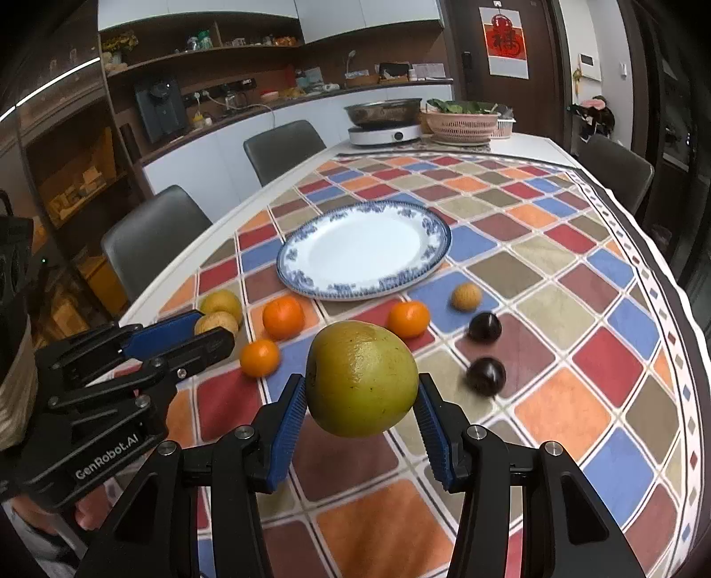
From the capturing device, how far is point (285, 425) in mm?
79

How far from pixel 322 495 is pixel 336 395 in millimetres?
110

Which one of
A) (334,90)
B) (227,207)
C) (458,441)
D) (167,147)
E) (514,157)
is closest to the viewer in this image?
(458,441)

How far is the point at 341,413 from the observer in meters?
0.090

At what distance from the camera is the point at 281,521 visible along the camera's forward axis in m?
0.135

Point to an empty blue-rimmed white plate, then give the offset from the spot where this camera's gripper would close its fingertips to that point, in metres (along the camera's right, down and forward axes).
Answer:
(291, 260), offset (-0.086, -0.093, 0.202)

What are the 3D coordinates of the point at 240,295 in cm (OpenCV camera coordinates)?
(-14.8, -1.4, 31.9)

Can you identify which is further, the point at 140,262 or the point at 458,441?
the point at 140,262

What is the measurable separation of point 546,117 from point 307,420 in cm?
257.9

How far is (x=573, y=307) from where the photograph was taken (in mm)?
212

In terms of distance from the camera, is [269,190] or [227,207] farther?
[227,207]

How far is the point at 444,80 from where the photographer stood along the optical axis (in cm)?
138.7

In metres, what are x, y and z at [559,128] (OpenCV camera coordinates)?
(1.615, -1.438, 1.414)

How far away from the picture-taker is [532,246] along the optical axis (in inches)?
11.32

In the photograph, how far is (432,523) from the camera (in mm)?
122

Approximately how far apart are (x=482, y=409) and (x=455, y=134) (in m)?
0.751

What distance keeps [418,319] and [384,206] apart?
0.792 ft

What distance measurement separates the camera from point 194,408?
209 mm

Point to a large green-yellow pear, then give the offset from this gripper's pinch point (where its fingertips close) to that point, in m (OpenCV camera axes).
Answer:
(362,378), offset (0.000, -0.013, -0.041)
